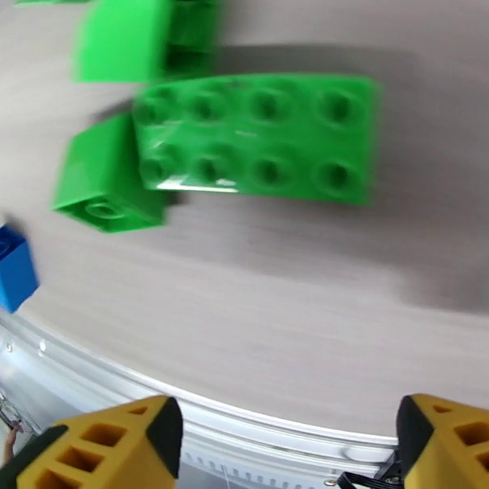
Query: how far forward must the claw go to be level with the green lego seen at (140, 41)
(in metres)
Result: 0.017m
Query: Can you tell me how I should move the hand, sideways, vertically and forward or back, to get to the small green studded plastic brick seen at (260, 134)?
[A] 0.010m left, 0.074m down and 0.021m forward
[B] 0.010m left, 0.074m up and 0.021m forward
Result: [B]
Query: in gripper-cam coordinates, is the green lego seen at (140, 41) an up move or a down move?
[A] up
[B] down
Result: [A]
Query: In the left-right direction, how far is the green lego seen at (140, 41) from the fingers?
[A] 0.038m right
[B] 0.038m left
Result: [B]
